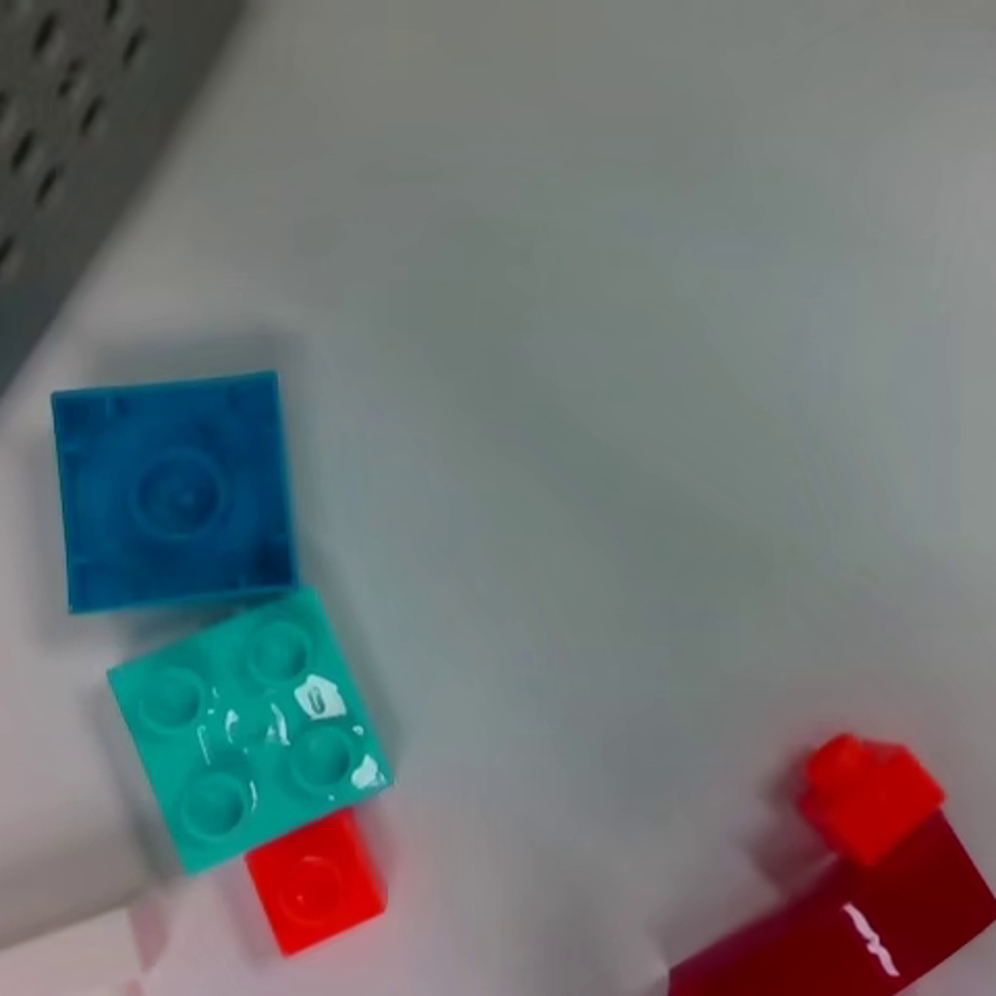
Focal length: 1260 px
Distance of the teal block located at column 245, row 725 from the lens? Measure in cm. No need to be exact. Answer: Looks like 18 centimetres.
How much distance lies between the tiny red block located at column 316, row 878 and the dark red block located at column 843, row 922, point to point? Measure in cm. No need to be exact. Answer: approx 7 centimetres
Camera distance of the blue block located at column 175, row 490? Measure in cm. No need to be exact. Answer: Roughly 18 centimetres.
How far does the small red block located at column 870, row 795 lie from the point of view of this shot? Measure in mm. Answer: 184 millimetres from the camera.
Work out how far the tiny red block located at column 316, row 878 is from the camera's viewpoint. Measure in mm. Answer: It's about 177 millimetres away.
